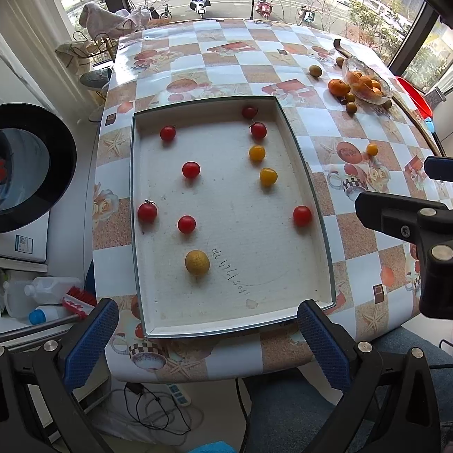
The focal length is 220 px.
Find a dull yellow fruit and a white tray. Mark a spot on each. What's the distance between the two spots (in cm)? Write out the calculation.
Dull yellow fruit: at (197, 263), depth ≈ 21.9 cm
White tray: at (269, 265), depth ≈ 23.8 cm
Difference across the image ≈ 8.1 cm
Depth difference = 23.8 - 21.9 = 1.9 cm
Straight-line distance = sqrt(difference across the image^2 + depth difference^2) = sqrt(8.1^2 + 1.9^2) = 8.3 cm
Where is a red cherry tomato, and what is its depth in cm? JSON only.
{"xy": [186, 224], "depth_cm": 23.6}
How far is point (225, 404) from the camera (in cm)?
67.4
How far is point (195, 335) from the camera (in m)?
0.201
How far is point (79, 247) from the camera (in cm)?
82.7
